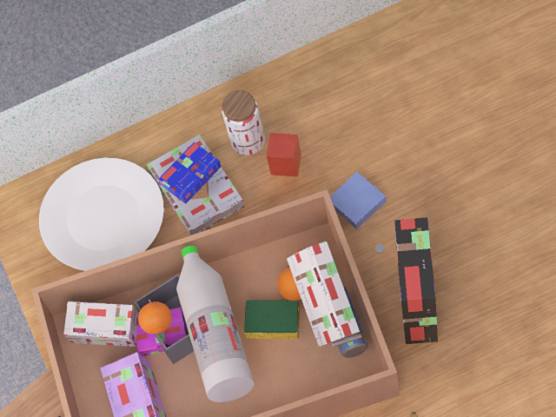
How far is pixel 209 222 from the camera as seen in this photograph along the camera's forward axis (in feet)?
10.125

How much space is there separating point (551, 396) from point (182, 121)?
0.955 m

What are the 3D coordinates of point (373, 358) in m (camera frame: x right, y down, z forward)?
(0.183, 0.286, 2.926)

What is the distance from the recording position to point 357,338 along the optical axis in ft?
9.477

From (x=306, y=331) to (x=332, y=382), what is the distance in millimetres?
117

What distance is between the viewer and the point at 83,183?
3.162 m

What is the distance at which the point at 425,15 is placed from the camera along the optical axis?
3.263 meters

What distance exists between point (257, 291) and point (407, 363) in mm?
329

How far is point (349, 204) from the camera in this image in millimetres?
3052

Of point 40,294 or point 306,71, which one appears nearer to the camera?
point 40,294

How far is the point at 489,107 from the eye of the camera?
10.321 ft

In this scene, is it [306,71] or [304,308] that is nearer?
[304,308]

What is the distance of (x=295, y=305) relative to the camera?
295.2 centimetres

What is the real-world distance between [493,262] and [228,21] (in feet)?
2.332

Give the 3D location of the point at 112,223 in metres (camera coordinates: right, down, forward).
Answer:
(-0.336, 0.031, 3.118)

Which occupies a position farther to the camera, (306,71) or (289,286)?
(306,71)

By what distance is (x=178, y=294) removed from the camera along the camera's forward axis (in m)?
2.891

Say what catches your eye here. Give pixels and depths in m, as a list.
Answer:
- box (189, 172): 3.060 m
- block (283, 155): 3.056 m
